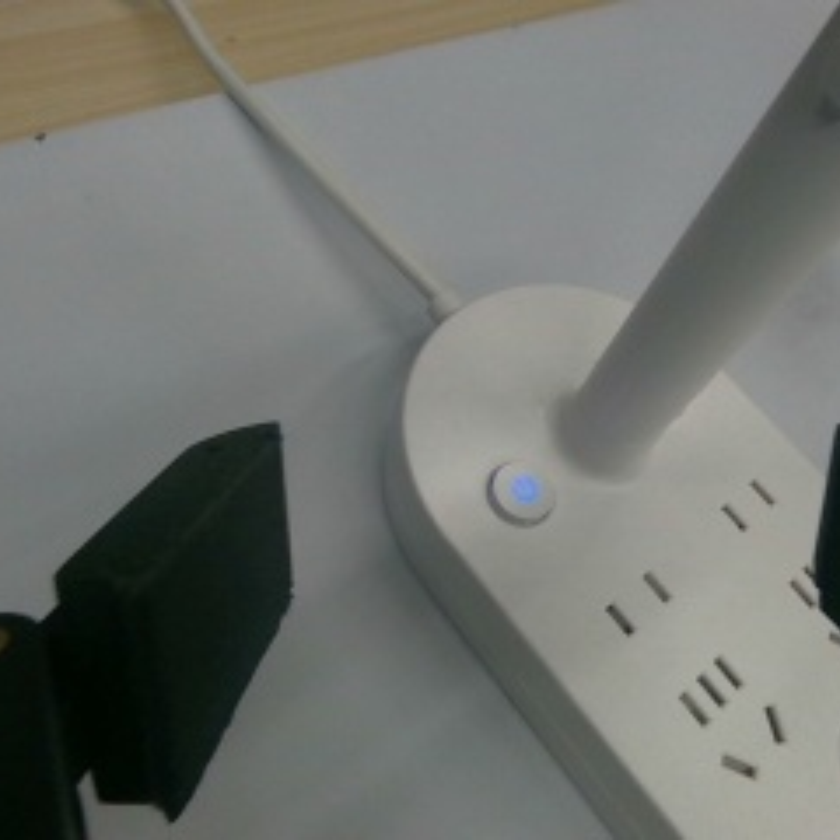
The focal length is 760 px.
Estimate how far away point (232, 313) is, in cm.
21.8
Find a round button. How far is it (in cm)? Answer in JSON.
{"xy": [519, 491], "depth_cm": 17.6}
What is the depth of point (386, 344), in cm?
22.7
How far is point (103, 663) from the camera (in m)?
0.065
